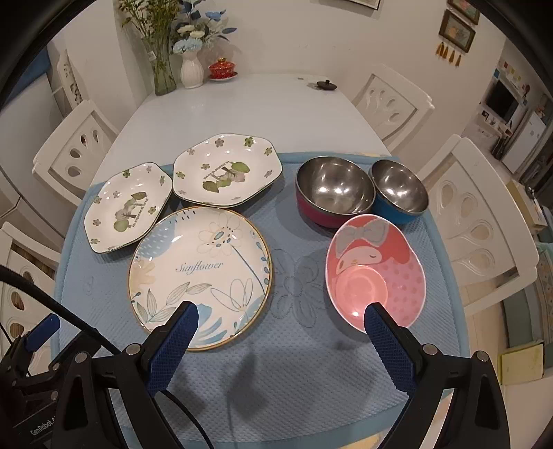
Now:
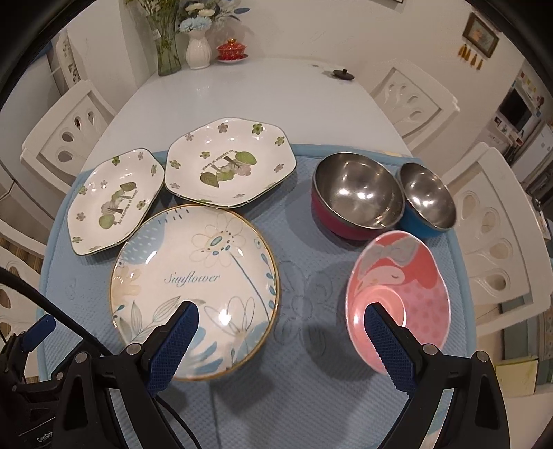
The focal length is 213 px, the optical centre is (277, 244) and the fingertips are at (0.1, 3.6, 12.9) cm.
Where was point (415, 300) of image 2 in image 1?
[393, 275]
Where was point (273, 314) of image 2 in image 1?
[267, 288]
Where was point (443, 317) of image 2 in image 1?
[419, 287]
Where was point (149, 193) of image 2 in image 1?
[159, 200]
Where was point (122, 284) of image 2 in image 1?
[139, 275]
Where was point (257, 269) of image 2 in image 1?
[254, 255]
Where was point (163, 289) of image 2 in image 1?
[175, 277]
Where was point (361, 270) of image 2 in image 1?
[337, 249]
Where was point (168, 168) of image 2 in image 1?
[175, 178]
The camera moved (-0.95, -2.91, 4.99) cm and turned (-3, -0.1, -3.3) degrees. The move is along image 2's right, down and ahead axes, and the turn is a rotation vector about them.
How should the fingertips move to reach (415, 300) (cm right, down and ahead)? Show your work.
Same point in image 1: (393, 275)
Lens distortion: too large to triangulate
Estimated depth: about 21.6 cm
Right of the camera: about 16.9 cm
Down from the camera: about 6.8 cm
Offset = (right, down, depth) - fingertips = (16.9, 6.8, 21.6) - (0.1, 3.6, 12.9) = (16.8, 3.2, 8.7) cm
Would the fingertips close on that exact spot? no
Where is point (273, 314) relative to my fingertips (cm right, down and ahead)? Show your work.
Same point in image 1: (267, 288)
Lens distortion: small
Without the rotation = (267, 288) rotated by (3, 0.1, 3.3) degrees = (265, 276)
Parallax in y = 276 - 314 = -38 px
Pixels from centre = 276 - 244 = 32 px
Depth = (focal length * move down - pixels from centre * move ahead) / parallax = (213 * (-2.91) - 32 * 4.99) / (-38) = (-619.83 - 159.68) / (-38) = -779.51 / (-38) = 20.5 cm
Right of the camera: about -0.5 cm
Down from the camera: about 7.0 cm
Offset = (right, down, depth) - fingertips = (-0.5, 7.0, 20.5) - (0.1, 3.6, 12.9) = (-0.6, 3.4, 7.6) cm
Would the fingertips close on that exact spot? no
